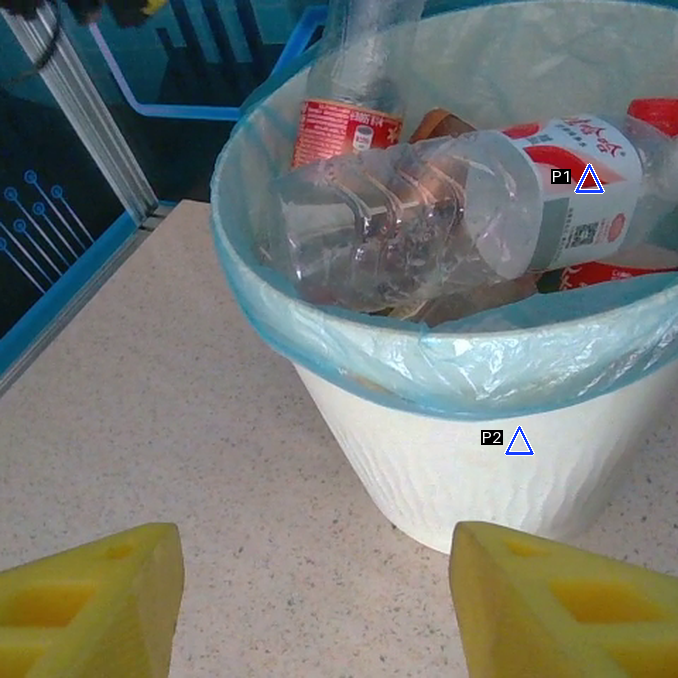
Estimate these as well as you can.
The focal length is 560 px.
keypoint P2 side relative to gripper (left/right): Right.
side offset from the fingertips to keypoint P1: Right by 11.7 cm.
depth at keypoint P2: 24.3 cm.
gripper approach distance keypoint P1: 17.1 cm.
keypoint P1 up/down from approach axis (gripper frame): Up by 3.3 cm.
